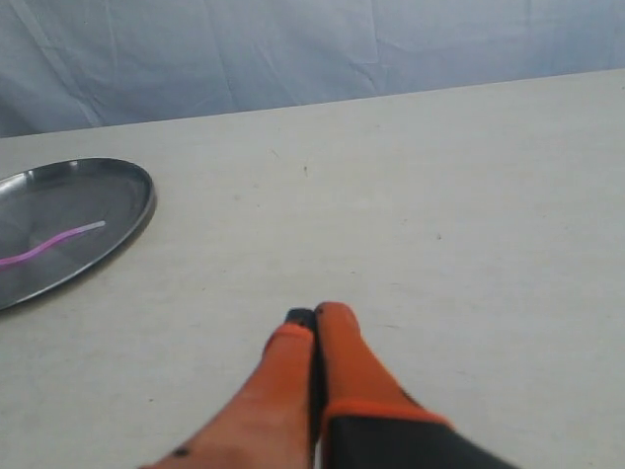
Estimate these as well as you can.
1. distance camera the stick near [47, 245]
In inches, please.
18.7 in.
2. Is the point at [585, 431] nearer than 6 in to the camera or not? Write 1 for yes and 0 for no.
0
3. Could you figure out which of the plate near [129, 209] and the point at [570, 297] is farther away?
That's the plate near [129, 209].
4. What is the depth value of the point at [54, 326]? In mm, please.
385 mm from the camera.
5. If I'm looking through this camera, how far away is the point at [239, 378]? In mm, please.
It's 318 mm away.
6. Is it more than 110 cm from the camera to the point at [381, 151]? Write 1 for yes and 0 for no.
0
